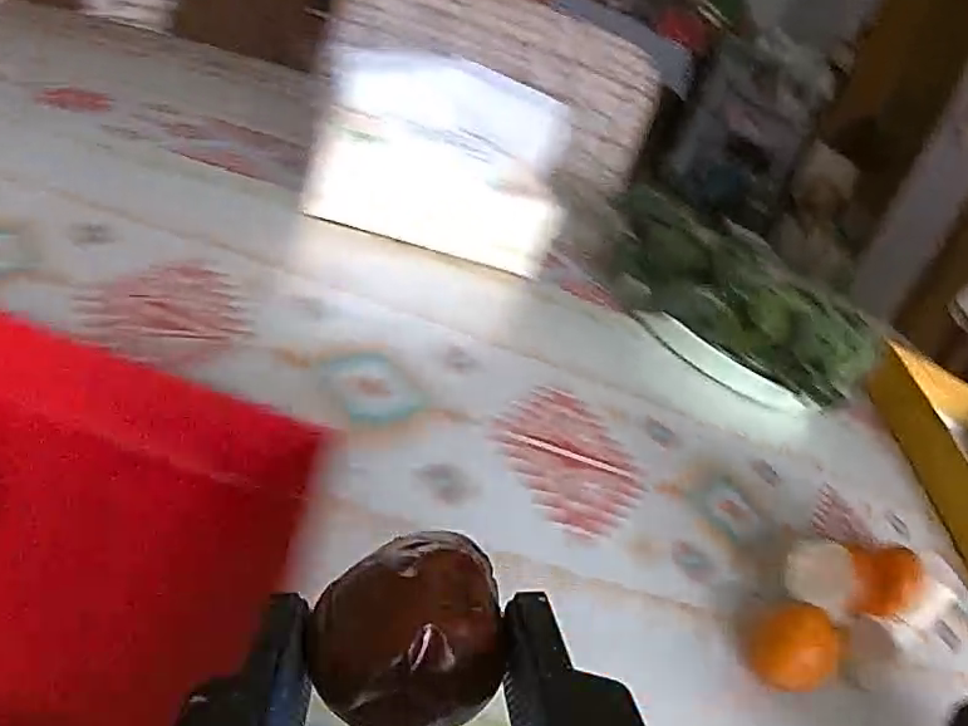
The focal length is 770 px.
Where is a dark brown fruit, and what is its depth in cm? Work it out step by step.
Pixel: (407, 652)
Opposite edges: (309, 649), (500, 628)
Size in the image = √((500 − 309)² + (649 − 628)²) = 192 px
Physical size ≈ 2.8 cm
Depth = focal length × physical size ÷ size in the image = 770 × 2.8 ÷ 192 = 11.2 cm
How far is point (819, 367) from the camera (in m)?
0.443
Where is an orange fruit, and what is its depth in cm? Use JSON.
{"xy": [797, 646], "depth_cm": 24.8}
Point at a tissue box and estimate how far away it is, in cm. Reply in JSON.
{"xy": [915, 397], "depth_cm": 48.9}
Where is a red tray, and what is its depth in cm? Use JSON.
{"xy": [142, 505], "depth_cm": 22.6}
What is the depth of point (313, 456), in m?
0.237
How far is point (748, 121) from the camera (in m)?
3.483
